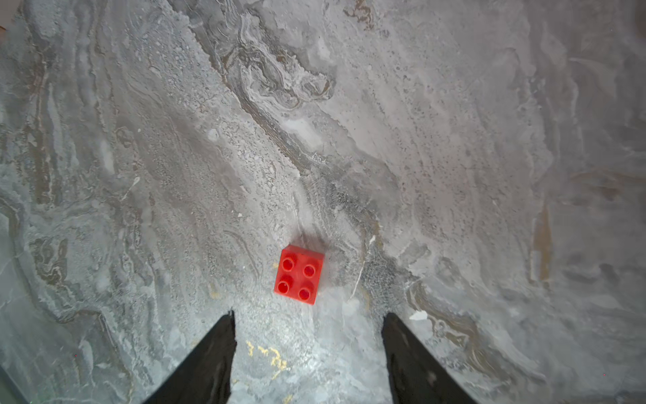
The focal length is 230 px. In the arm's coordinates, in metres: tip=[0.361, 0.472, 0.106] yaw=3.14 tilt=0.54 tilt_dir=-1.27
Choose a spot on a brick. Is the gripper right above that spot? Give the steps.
Brick: at (299, 274)
Going straight down, the gripper lands at: (330, 273)
Gap right in the picture ~ -0.021 m
Gap up in the picture ~ 0.003 m
Picture right, in the arm's axes = (cos(yaw), sin(yaw)) = (cos(3.14), sin(3.14)) = (-1.000, 0.002)
Picture up, in the arm's axes = (-sin(yaw), cos(yaw)) = (-0.002, -1.000)
Move = gap right * picture right + gap up * picture up = -0.021 * (-1.000, 0.002) + 0.003 * (-0.002, -1.000) = (0.021, -0.003) m
New position = tip + move = (0.361, 0.472) + (0.021, -0.003) = (0.382, 0.469) m
Length of the move = sqrt(0.021**2 + (-0.003)**2) = 0.021 m
Lined up (within 0.02 m)? 0.021 >= 0.02, so no
